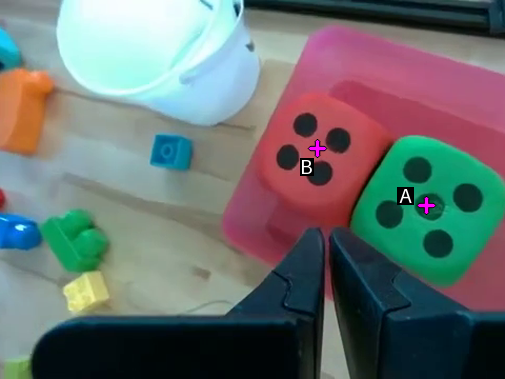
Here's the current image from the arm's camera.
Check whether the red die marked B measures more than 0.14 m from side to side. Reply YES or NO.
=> NO
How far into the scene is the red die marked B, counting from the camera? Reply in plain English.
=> The camera is separated from the red die marked B by 0.234 m.
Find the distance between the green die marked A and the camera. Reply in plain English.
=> The camera sees the green die marked A at a depth of 0.210 m.
